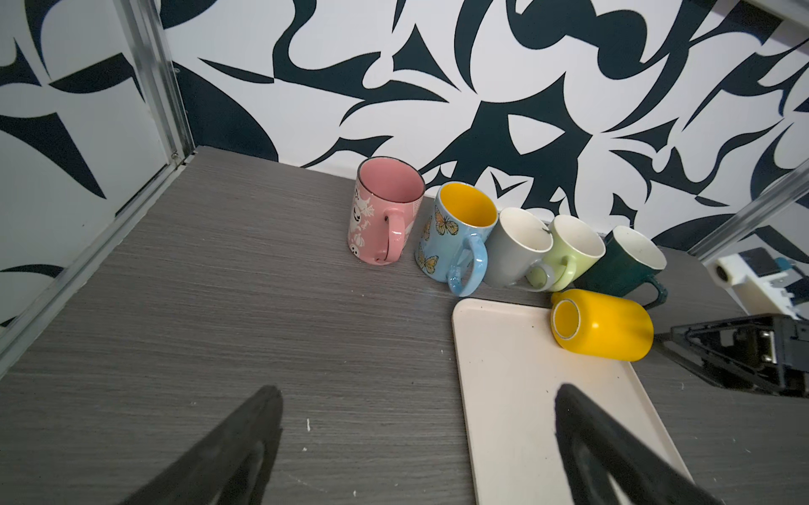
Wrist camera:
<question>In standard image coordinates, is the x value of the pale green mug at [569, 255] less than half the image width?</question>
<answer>No.</answer>
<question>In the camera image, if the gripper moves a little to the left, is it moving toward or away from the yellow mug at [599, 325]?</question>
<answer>Away from.</answer>
